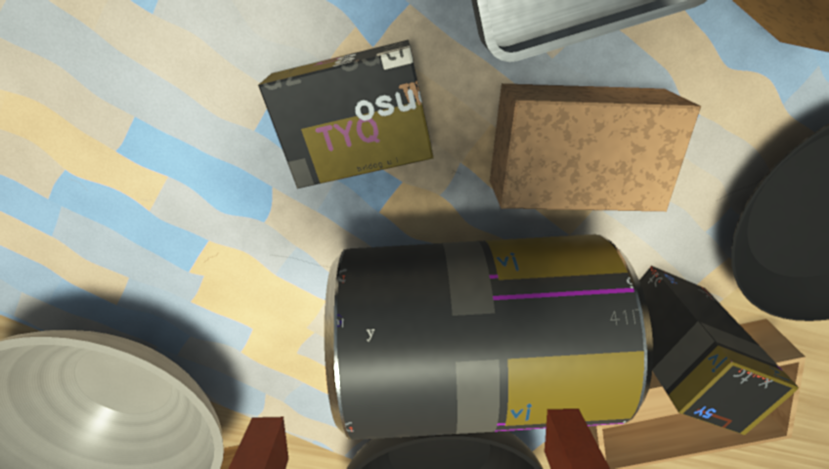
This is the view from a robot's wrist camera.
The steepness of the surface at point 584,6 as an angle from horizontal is 0°.
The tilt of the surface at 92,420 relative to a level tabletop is 36°.
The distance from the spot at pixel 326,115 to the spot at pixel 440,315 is 78 millimeters.
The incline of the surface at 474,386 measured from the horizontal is 13°.
